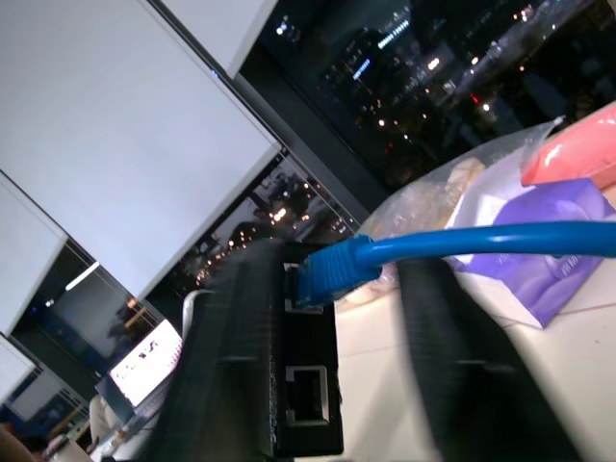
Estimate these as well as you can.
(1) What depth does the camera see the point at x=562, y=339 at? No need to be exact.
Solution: 27 centimeters.
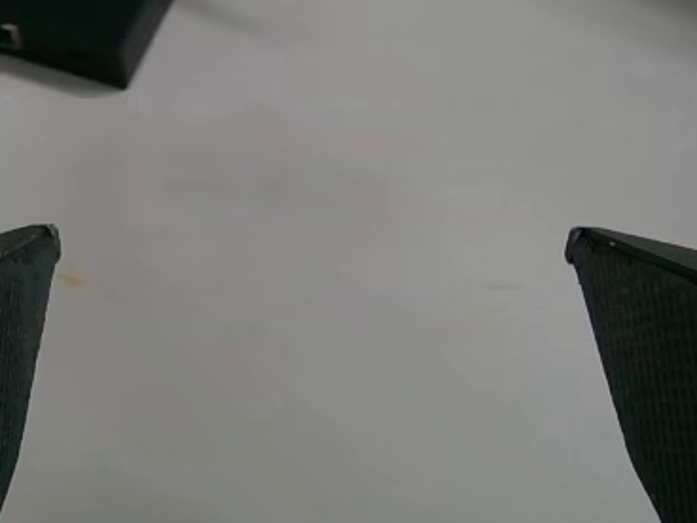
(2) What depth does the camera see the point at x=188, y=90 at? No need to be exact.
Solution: 22 centimeters.
